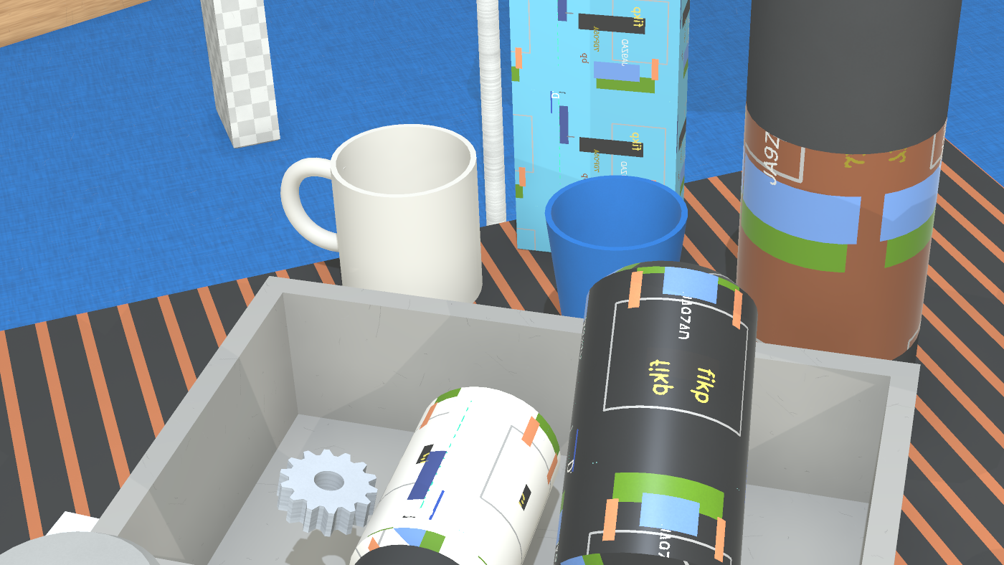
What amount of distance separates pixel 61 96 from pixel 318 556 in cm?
220.8

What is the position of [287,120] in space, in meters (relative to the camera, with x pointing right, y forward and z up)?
(-0.342, 2.716, 0.258)

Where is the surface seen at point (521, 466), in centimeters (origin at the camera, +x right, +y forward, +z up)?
(0.8, 70.8, -7.7)

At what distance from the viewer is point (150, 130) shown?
270.4 cm

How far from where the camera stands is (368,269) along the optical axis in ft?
2.886

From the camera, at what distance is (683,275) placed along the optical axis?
0.645 m

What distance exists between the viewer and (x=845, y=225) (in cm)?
73.9

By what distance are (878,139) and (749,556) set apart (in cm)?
18.7

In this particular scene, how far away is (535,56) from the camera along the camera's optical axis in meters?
0.880

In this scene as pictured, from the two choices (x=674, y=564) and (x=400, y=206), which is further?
(x=400, y=206)

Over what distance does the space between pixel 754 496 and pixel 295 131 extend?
1996 millimetres

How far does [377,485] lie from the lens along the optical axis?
2.567 ft

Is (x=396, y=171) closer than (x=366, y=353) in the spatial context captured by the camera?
No

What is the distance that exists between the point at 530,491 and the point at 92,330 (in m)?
0.305

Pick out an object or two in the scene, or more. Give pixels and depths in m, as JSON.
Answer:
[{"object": "mug", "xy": [399, 226], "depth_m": 0.859}]

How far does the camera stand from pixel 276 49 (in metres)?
2.931

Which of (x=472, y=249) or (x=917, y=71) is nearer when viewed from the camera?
(x=917, y=71)

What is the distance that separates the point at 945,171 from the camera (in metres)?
1.006
